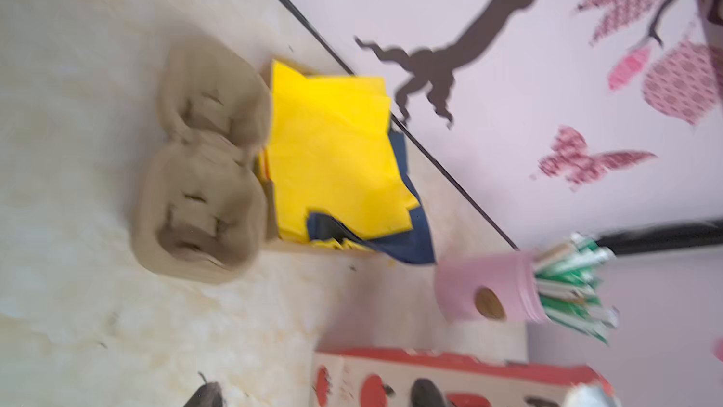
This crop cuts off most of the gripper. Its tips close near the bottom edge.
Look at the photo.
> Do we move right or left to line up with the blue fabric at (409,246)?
right
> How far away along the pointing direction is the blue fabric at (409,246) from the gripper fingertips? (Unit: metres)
0.300 m
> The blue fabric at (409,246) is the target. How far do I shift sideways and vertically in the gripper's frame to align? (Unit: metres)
0.130 m to the right; 0.134 m down
